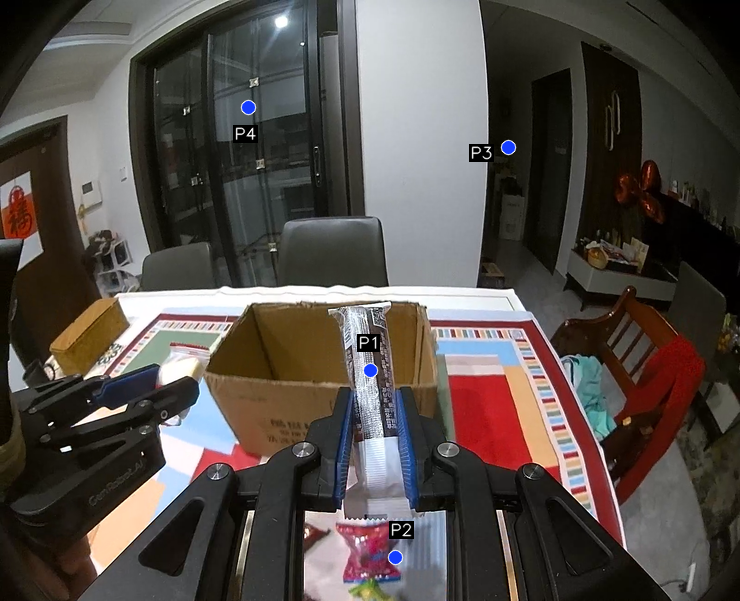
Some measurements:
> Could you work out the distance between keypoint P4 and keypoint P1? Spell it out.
One thousand seven hundred sixteen millimetres.
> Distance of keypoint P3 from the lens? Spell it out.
Two thousand nine hundred ninety-six millimetres.
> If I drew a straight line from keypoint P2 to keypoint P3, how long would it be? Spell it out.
Four thousand one hundred fifty-four millimetres.
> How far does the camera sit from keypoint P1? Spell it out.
One hundred nineteen millimetres.
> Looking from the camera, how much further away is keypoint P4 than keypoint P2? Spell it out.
Nine hundred twenty millimetres.
